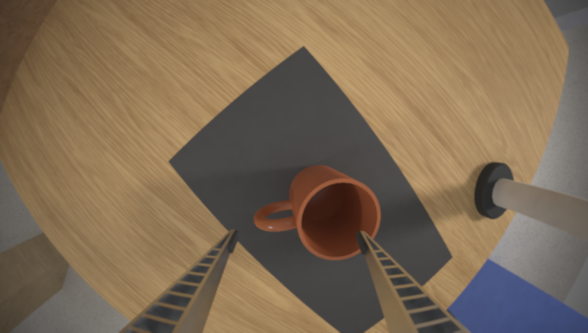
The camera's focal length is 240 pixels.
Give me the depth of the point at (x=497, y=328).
75.9 cm

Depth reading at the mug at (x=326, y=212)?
27.6 cm

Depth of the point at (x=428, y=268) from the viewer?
30.4 cm

